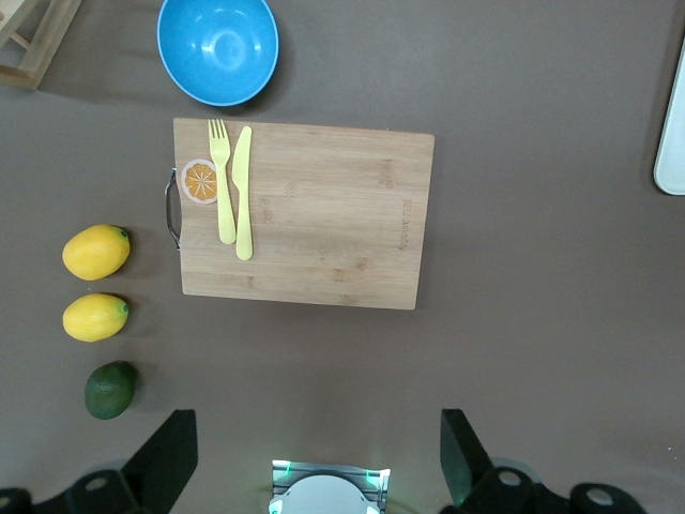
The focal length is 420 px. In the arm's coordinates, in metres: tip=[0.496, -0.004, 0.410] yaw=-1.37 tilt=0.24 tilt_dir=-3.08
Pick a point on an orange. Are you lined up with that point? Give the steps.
Orange: pixel (198, 176)
Spot straight below the gripper: (347, 211)
Error right in the image ≈ -0.189 m
Error up in the image ≈ 0.051 m
Image right, in the arm's axes = (cos(yaw), sin(yaw)) = (cos(-1.37), sin(-1.37)) = (0.199, -0.980)
Image up, in the arm's axes = (-sin(yaw), cos(yaw)) = (0.980, 0.199)
Move = error right × image right + error up × image up = -0.189 × (0.199, -0.980) + 0.051 × (0.980, 0.199) = (0.012, 0.195) m
New position = tip + move = (0.496, -0.004) + (0.012, 0.195) = (0.508, 0.191) m
Distance to move = √(0.012² + 0.195²) = 0.195 m
Lined up (within 0.02 m)? 0.195 ≥ 0.02, so no
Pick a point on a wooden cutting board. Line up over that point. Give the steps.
Wooden cutting board: pixel (338, 195)
Spot straight below the gripper: (347, 211)
Error right in the image ≈ -0.011 m
Error up in the image ≈ 0.022 m
Image right, in the arm's axes = (cos(yaw), sin(yaw)) = (cos(-1.37), sin(-1.37)) = (0.199, -0.980)
Image up, in the arm's axes = (-sin(yaw), cos(yaw)) = (0.980, 0.199)
Move = error right × image right + error up × image up = -0.011 × (0.199, -0.980) + 0.022 × (0.980, 0.199) = (0.019, 0.015) m
New position = tip + move = (0.496, -0.004) + (0.019, 0.015) = (0.515, 0.011) m
Distance to move = √(0.019² + 0.015²) = 0.024 m
Already lined up (within 0.02 m)? 0.024 ≥ 0.02, so no
